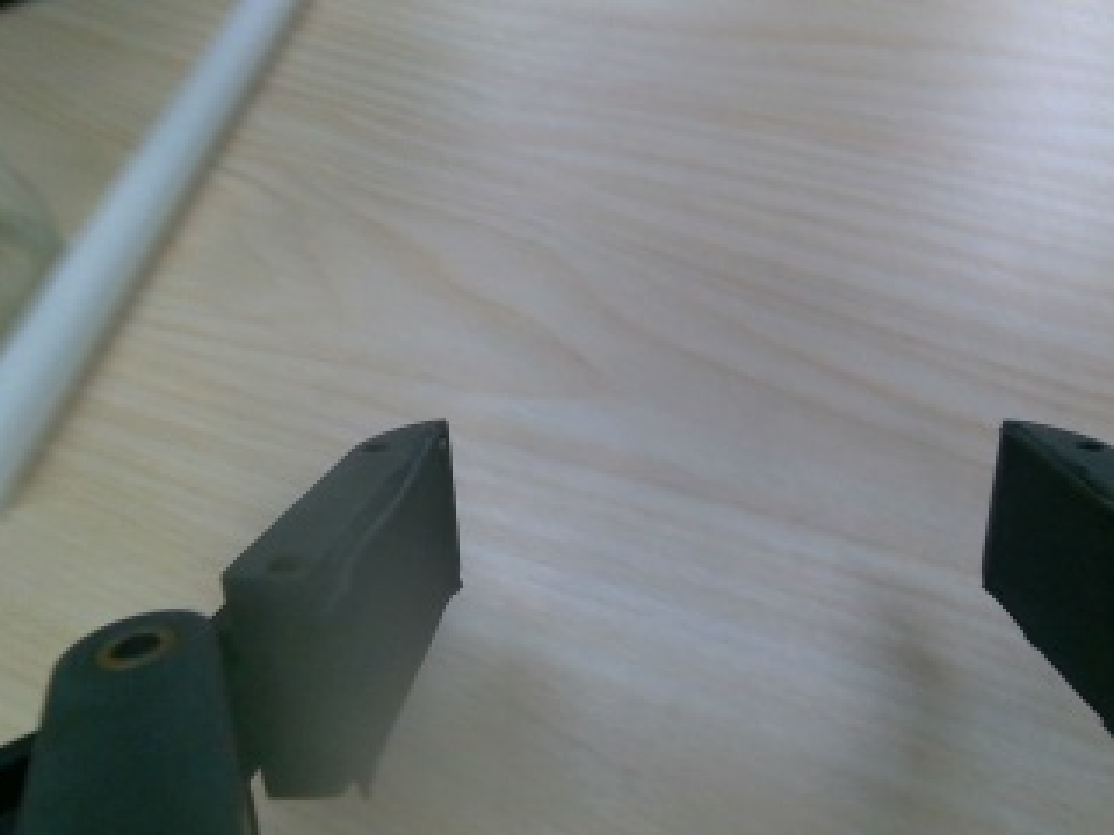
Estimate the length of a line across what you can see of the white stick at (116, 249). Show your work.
Actual span ≈ 1.5 cm
Endpoints: (85, 230), (144, 267)
Span in the image = √((144 - 85)² + (267 - 230)²) = 70 px
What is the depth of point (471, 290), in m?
0.159
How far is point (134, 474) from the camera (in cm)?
13.7
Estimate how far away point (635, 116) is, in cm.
18.7
